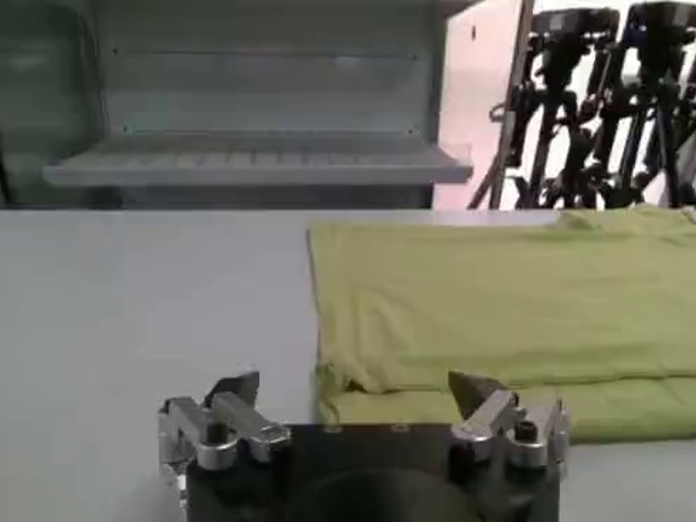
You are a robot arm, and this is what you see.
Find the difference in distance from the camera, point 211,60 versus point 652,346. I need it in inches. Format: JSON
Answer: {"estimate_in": 34.4}
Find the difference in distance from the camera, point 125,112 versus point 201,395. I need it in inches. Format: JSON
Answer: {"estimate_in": 37.2}
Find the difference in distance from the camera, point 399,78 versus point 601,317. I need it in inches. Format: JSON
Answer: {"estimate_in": 36.4}
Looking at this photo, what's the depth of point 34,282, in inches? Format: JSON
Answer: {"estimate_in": 13.9}
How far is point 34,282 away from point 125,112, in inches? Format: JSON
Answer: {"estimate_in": 39.3}
